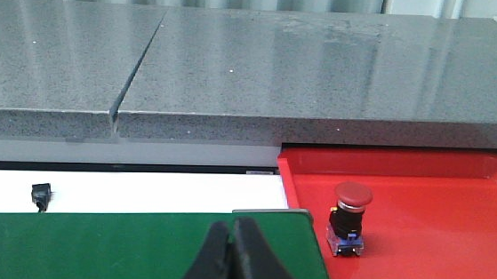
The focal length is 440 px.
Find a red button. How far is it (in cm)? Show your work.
Pixel: (353, 194)
Opposite edges: (336, 194), (372, 194)
Apparent size = 372 - 336 = 36 px
True size ≈ 3.6 cm
Depth = focal length × true size / apparent size = 440 × 3.6 / 36 = 44.0 cm
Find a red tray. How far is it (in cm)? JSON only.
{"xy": [440, 218], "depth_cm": 54.0}
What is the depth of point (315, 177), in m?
0.614
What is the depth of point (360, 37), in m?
0.920
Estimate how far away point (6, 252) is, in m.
0.370
